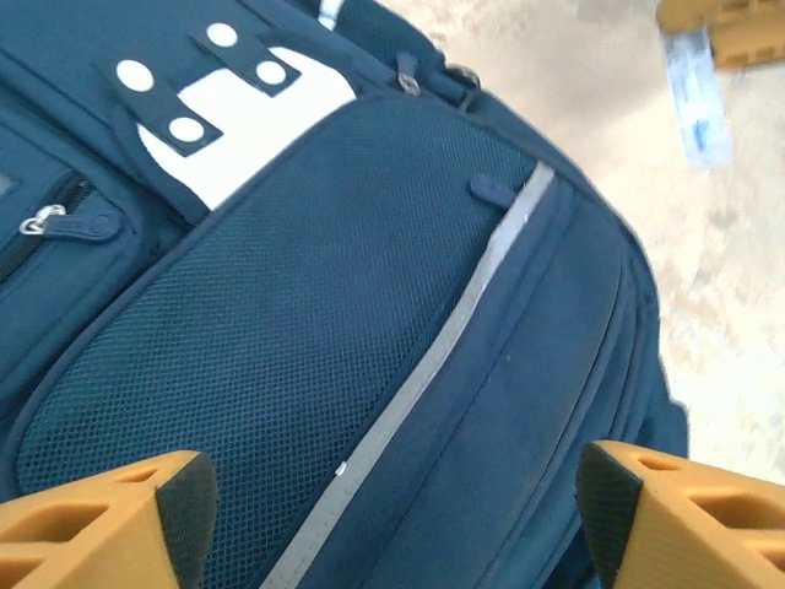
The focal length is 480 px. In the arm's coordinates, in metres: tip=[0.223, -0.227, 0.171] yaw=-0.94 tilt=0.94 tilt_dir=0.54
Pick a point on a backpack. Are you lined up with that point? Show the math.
Backpack: at (369, 308)
Going straight down, the gripper lands at: (372, 500)
Gap right in the picture ~ -0.002 m
Gap up in the picture ~ 0.070 m
Picture right, in the arm's axes = (cos(yaw), sin(yaw)) = (cos(-0.94), sin(-0.94)) = (0.590, -0.808)
Picture up, in the arm's axes = (-sin(yaw), cos(yaw)) = (0.808, 0.590)
Move = gap right * picture right + gap up * picture up = -0.002 * (0.590, -0.808) + 0.070 * (0.808, 0.590) = (0.055, 0.043) m
New position = tip + move = (0.223, -0.227) + (0.055, 0.043) = (0.278, -0.184) m
Distance to move = sqrt(0.055**2 + 0.043**2) = 0.070 m
Lined up (within 0.02 m)? 0.070 >= 0.02, so no
